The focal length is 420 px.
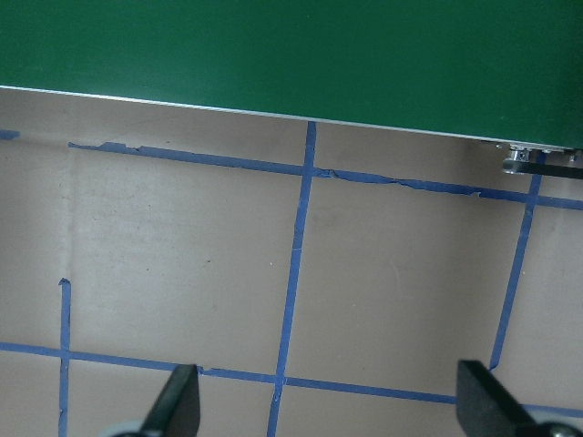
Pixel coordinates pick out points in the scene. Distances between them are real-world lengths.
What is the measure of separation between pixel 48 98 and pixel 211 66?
19.7cm

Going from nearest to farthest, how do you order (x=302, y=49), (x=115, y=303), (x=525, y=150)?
(x=302, y=49) → (x=525, y=150) → (x=115, y=303)

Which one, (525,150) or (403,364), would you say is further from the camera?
(403,364)

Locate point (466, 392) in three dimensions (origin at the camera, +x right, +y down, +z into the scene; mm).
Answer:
(55, 58, 137)

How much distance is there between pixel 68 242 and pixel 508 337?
0.492 metres

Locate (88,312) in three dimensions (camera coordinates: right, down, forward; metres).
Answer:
(-0.231, 0.108, 0.467)

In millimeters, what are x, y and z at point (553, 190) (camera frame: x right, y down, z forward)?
(266, -26, 436)

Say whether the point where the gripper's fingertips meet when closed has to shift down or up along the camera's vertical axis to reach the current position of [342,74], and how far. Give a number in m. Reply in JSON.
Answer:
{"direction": "up", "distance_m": 0.178}

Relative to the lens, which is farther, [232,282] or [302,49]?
[232,282]

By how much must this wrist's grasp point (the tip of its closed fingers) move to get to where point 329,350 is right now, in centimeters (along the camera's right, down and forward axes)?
(2.5, 9.1, 31.1)

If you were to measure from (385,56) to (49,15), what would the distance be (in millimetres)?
282

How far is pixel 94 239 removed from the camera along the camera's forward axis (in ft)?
1.484

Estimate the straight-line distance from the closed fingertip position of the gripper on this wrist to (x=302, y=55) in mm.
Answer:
271

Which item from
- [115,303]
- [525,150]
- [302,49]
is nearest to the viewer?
[302,49]

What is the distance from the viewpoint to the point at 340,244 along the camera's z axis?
0.449 m

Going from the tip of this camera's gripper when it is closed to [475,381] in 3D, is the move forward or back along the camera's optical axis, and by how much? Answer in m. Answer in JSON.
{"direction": "back", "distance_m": 0.029}

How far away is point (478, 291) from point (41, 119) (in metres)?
0.495

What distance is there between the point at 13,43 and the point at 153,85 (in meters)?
0.123

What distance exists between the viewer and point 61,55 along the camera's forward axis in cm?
35.2

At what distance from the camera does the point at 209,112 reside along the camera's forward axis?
1.403ft

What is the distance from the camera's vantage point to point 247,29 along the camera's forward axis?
0.347 meters

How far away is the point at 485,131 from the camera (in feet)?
1.168

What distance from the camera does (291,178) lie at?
438 millimetres

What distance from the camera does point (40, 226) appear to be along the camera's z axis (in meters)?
0.450

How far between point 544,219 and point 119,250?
452 mm

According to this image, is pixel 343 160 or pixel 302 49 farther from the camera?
pixel 343 160

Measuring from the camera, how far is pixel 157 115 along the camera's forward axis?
16.87 inches
